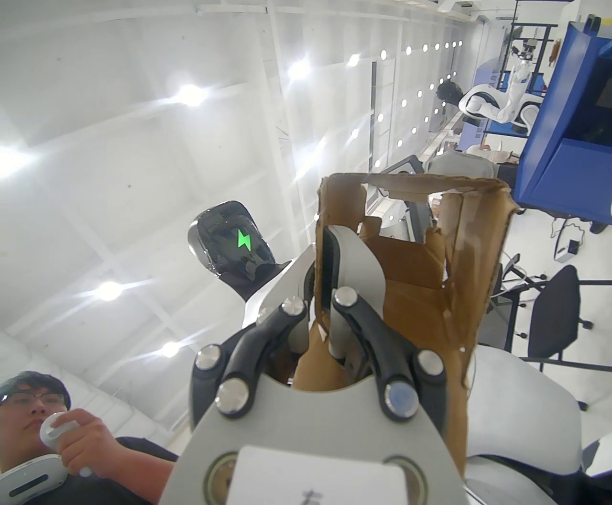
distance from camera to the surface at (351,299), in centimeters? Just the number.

8.7

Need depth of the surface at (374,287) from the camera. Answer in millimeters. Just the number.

102

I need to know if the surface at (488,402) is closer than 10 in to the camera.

No

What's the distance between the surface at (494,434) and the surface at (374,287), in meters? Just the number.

0.456

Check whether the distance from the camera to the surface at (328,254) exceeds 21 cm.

No

